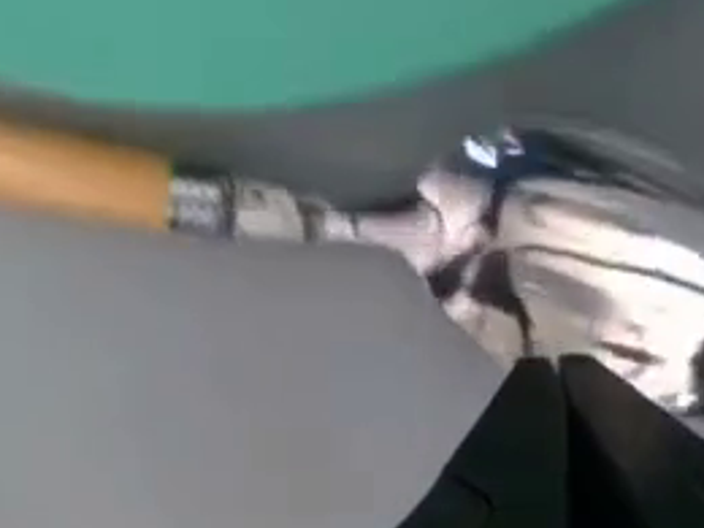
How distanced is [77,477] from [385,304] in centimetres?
8.0

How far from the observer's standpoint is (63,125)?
6.24 inches

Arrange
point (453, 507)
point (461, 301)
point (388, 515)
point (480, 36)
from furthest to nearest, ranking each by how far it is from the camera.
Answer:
1. point (388, 515)
2. point (461, 301)
3. point (480, 36)
4. point (453, 507)

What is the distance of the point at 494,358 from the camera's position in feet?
0.457

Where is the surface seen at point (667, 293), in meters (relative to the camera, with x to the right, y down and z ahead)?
(0.046, 0.004, 0.125)

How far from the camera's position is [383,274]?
14.6 centimetres

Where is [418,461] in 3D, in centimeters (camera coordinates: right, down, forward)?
(1.2, 3.5, 15.6)

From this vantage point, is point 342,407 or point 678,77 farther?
point 342,407

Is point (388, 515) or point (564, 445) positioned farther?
point (388, 515)

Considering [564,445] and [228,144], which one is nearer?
[564,445]

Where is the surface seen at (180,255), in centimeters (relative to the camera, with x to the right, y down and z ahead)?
(-2.9, -0.1, 15.8)

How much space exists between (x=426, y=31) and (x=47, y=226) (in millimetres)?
84

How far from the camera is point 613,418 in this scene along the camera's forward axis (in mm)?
86

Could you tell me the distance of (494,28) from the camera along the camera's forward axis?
0.114 meters

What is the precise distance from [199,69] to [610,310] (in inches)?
2.74

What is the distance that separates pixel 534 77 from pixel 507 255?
0.027 m

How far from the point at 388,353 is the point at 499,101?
47 millimetres

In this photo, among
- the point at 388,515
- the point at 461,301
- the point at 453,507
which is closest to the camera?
the point at 453,507

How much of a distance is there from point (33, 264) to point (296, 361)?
53mm

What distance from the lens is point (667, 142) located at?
123 millimetres

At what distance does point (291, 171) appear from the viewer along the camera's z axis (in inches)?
5.74

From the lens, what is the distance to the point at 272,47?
4.96 inches

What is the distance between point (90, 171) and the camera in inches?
6.04
